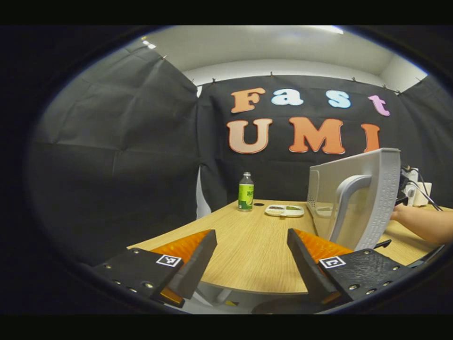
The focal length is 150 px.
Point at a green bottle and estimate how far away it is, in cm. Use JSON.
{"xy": [246, 191], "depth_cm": 64.2}
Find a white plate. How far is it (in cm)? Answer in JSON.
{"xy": [285, 210], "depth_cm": 64.2}
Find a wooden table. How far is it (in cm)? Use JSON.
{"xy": [253, 264], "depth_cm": 25.2}
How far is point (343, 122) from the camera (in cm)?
83.8
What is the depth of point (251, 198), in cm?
65.5
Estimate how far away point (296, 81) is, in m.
1.00
